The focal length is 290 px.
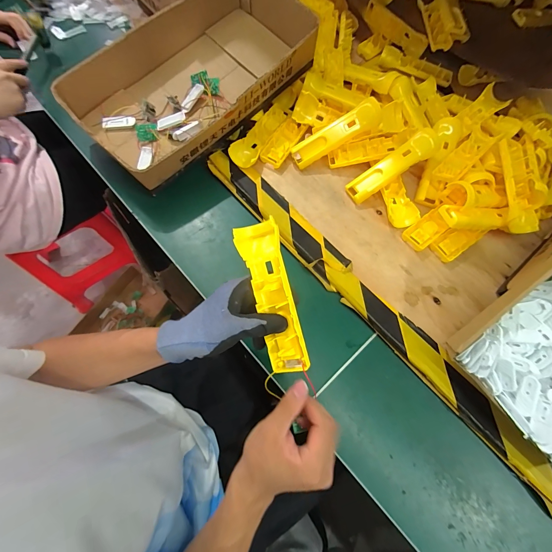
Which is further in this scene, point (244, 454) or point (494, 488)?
point (494, 488)

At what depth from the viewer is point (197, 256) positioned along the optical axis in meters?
0.474

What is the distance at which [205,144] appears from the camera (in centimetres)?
48.4

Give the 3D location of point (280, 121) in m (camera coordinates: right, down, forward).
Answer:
(0.008, -0.302, 0.559)

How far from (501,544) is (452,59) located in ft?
2.839

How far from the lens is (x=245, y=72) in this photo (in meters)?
0.570

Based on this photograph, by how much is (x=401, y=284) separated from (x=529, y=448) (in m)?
0.259

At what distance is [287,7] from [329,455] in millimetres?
720

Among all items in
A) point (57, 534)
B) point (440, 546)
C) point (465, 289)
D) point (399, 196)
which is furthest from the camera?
point (399, 196)

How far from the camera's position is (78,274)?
1012 millimetres

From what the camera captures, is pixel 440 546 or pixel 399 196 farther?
pixel 399 196

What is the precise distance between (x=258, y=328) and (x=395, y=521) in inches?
11.73

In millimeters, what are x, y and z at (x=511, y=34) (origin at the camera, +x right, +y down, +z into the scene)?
(558, -572, 677)

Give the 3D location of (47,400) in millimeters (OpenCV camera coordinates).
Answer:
(-221, 121, 275)

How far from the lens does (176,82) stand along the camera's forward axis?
1.802 ft

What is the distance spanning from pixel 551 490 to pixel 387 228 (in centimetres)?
40.3

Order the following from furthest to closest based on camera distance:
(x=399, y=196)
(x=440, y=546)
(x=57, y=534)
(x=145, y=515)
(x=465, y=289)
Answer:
(x=399, y=196)
(x=465, y=289)
(x=440, y=546)
(x=145, y=515)
(x=57, y=534)

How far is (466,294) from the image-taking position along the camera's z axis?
0.452 meters

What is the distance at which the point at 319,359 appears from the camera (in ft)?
1.374

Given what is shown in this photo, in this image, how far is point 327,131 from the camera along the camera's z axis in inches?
19.74

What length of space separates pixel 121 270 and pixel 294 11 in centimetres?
102.0

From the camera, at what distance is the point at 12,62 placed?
0.530 metres
